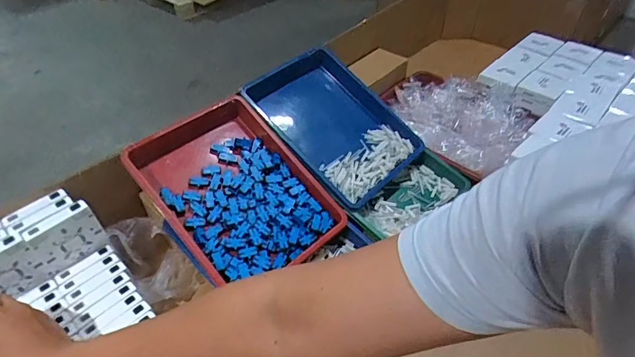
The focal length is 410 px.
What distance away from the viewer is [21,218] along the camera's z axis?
0.566 meters

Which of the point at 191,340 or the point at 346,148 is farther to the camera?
the point at 346,148

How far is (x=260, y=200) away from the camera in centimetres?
68.8

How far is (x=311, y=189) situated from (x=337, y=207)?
0.055m

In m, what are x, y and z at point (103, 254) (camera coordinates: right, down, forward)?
(-0.325, 0.115, 0.624)

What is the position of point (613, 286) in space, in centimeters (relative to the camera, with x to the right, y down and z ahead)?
(15.3, 5.6, 21.2)

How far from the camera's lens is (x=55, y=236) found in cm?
56.9

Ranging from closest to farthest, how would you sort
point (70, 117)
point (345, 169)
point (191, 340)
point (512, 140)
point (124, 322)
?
point (191, 340) < point (124, 322) < point (345, 169) < point (512, 140) < point (70, 117)

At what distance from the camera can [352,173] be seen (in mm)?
768

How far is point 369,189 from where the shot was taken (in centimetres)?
75.2

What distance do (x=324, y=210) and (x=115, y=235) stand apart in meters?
0.334

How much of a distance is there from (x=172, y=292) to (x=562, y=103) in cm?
83.6

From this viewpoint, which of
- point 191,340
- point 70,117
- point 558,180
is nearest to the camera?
point 558,180

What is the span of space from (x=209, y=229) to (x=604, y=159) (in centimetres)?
54.1

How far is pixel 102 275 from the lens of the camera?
59.9 centimetres

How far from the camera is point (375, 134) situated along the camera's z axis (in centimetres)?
82.7

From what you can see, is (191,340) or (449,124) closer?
(191,340)

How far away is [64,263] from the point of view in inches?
23.72

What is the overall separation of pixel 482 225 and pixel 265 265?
432 mm

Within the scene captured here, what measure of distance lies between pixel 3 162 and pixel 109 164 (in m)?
1.756

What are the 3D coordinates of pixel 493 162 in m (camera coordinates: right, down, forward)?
(0.360, -0.033, 0.838)

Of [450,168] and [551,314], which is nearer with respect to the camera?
[551,314]

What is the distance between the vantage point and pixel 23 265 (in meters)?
0.560
